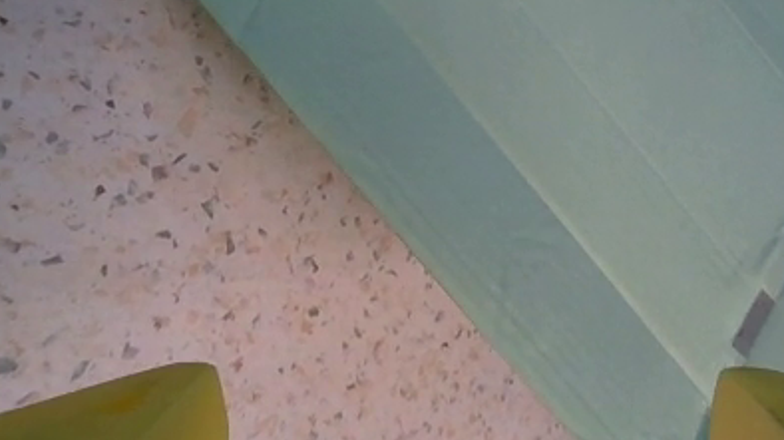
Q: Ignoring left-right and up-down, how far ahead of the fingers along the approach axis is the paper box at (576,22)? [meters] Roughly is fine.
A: About 0.13 meters.
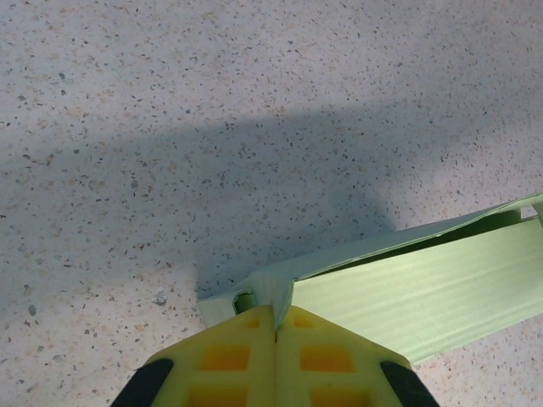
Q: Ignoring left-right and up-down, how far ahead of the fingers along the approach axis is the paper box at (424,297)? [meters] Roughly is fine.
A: About 0.03 meters.
